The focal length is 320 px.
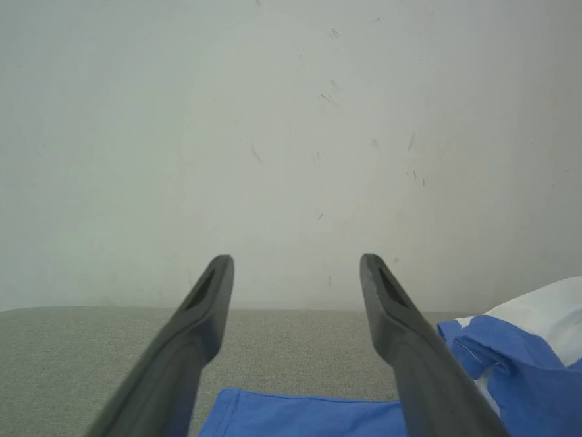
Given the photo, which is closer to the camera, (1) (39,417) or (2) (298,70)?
(1) (39,417)

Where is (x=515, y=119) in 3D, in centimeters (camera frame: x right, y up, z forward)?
(38.3, 16.9, 52.6)

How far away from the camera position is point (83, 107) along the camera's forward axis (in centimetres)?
51.1

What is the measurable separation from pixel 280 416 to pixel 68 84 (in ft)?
1.798

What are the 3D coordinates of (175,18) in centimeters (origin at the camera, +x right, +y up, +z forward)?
(-17.0, 29.5, 47.7)

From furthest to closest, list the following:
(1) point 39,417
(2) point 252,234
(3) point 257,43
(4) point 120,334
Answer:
(2) point 252,234 > (3) point 257,43 > (4) point 120,334 > (1) point 39,417

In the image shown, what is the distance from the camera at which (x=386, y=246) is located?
591mm

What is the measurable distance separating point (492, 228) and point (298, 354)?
44.5cm

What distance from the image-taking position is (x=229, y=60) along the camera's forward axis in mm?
495

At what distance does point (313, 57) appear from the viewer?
0.495 meters

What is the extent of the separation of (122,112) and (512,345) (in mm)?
576

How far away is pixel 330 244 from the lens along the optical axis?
588 mm

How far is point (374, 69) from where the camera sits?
1.645 ft

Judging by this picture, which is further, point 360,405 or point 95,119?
point 95,119

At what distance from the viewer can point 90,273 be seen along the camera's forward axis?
1.945 feet

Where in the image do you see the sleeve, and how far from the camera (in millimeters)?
(297, 430), 271 millimeters

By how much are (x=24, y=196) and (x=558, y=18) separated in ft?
3.024

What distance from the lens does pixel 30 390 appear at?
0.312 meters
